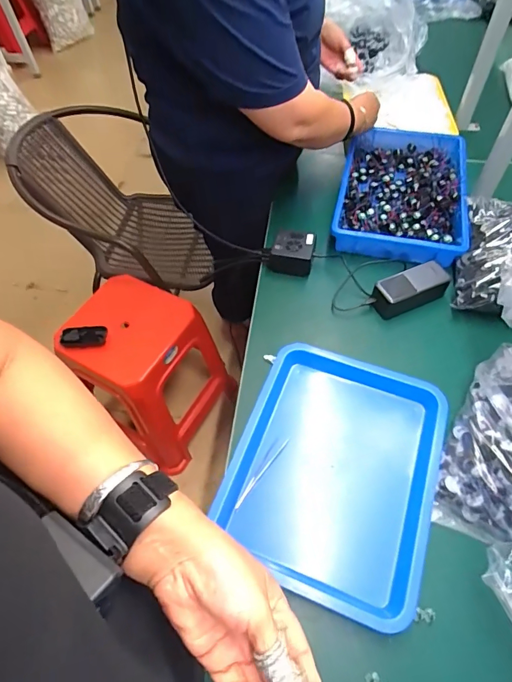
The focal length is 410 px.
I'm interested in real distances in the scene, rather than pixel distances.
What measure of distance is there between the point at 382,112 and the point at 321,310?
69.8cm

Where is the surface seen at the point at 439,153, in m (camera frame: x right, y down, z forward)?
(0.412, -0.421, 0.921)

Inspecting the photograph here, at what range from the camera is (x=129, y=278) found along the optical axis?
3.786 feet

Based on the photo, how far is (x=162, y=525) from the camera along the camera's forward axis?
28.4 cm

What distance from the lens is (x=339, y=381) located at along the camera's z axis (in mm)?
647

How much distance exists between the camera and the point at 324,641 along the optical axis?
470 millimetres

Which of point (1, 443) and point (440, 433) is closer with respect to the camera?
point (1, 443)

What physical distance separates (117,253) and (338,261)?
2.890ft

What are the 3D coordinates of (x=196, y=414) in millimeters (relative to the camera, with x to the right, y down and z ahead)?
(-181, 223, 1252)

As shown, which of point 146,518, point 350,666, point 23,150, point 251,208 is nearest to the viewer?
point 146,518

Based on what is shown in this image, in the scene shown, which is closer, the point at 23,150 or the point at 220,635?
the point at 220,635

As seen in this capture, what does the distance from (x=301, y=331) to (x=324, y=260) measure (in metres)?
0.170

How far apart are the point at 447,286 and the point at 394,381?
21.8 cm

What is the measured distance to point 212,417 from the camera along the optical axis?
54.65 inches

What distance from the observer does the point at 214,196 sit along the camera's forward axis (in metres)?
0.976

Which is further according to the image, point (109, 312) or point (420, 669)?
point (109, 312)

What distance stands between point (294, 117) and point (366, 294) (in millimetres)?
323

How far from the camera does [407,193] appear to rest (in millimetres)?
873

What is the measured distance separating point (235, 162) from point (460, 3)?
1.373m

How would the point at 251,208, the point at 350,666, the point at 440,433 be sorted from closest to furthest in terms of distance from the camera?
the point at 350,666, the point at 440,433, the point at 251,208

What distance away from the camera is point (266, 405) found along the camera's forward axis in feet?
2.047

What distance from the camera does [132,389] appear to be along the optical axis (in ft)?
3.493

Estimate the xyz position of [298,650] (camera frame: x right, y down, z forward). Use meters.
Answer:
(0.030, 0.218, 0.289)
